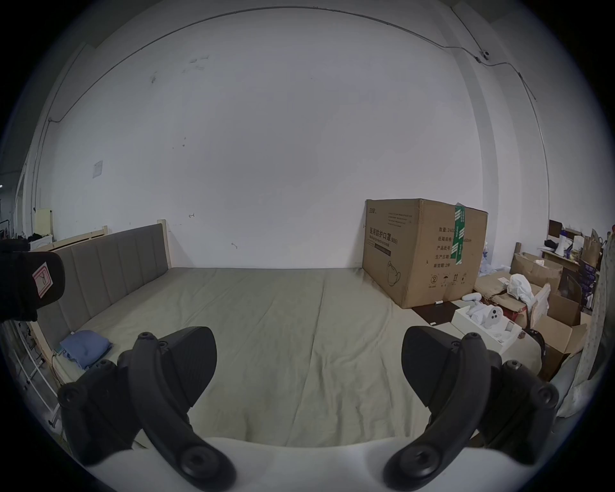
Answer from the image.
<question>Is point [395, 110] at less than 27 inches from the camera?</question>
<answer>no</answer>
<question>depth of point [194, 188]
Measure in inches. Just the number.</question>
<answer>43.3</answer>
<question>Measure how far point [305, 264] and point [395, 110] are from each other. Measure in inches. Just the number.</question>
<answer>54.5</answer>
<question>distance camera point [278, 146]
Measure in inches. Just the number.</question>
<answer>43.0</answer>
<question>Give me the direct distance from point [194, 188] to point [278, 146]. Measure in inches. Just the number.</question>
<answer>26.1</answer>
<question>What's the distance to point [227, 295] from the camera position, in inches? Just the number.</question>
<answer>32.6</answer>
